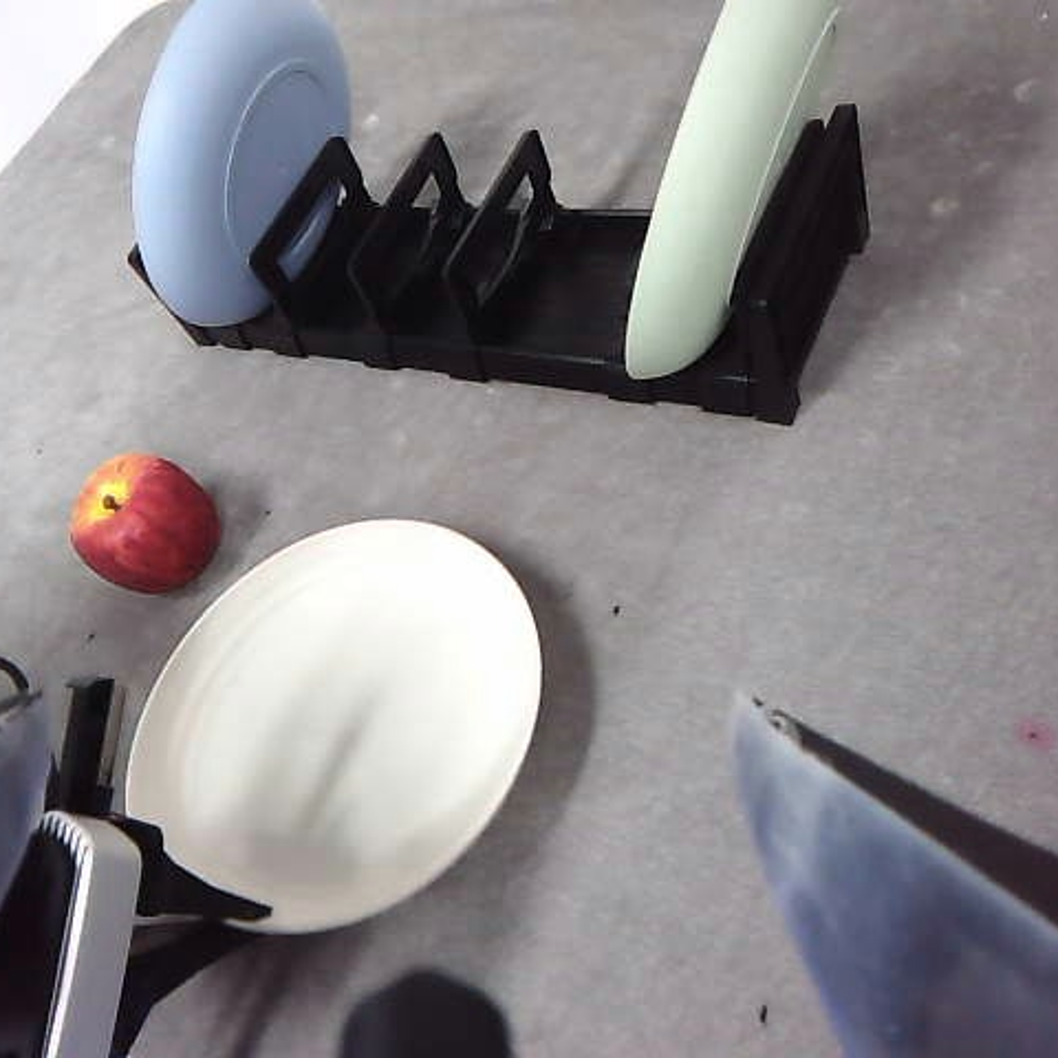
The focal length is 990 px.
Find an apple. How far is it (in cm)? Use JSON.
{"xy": [144, 527], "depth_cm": 50.8}
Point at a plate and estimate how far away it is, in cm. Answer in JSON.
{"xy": [336, 728], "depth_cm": 46.0}
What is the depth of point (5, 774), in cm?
11.2
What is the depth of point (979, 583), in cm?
37.6
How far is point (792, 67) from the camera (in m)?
0.329
